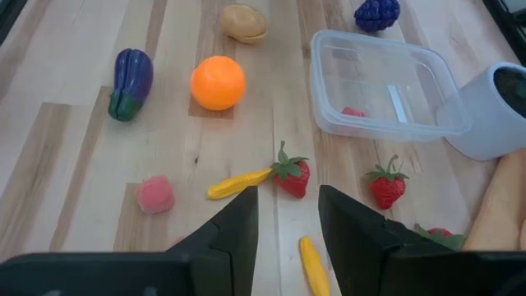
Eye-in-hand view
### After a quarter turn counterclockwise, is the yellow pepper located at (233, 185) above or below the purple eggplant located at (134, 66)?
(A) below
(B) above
(B) above

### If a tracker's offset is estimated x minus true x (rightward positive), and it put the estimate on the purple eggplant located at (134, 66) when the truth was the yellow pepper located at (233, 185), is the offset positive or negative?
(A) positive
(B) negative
(B) negative

